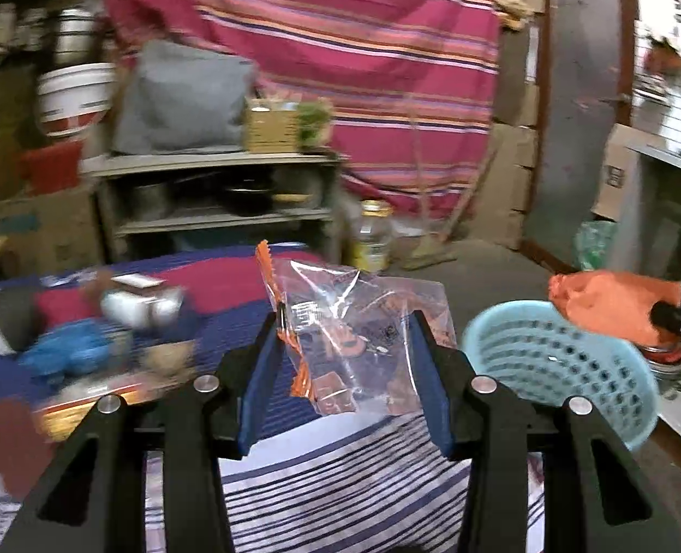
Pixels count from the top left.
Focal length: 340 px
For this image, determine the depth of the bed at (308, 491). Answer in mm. Approx. 200 millimeters.
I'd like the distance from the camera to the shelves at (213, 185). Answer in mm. Approx. 1026 millimeters.
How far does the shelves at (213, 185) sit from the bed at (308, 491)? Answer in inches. Approx. 40.0 inches.
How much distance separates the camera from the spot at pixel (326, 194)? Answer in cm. Approx. 106.0 centimeters.
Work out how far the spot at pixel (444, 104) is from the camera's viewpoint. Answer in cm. Approx. 144.6 centimeters.
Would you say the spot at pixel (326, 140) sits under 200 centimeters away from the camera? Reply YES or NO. YES.
